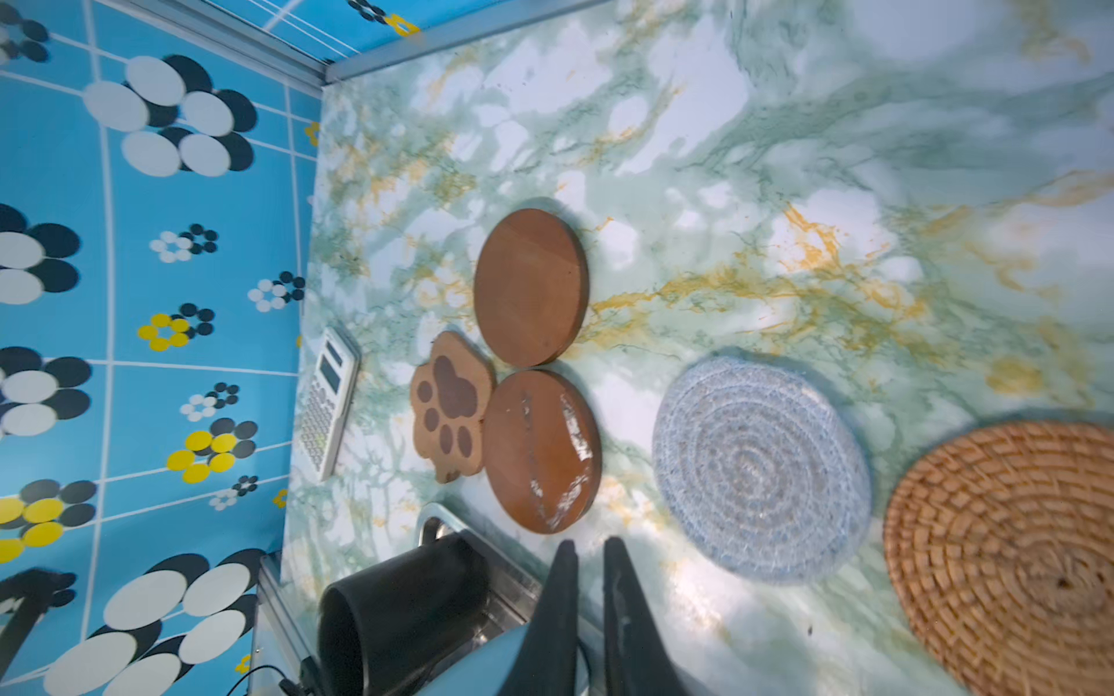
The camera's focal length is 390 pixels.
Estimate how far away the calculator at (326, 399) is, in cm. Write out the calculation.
Real size ≈ 17.4 cm
Edges: (311, 464), (343, 333)
Size in pixels = √((343 - 311)² + (464 - 333)²) = 135 px
Distance from the camera = focal length · real size / size in pixels = 390 · 17.4 / 135 = 50.3 cm
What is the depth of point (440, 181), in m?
0.366
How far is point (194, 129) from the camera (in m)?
0.496
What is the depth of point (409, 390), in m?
0.397
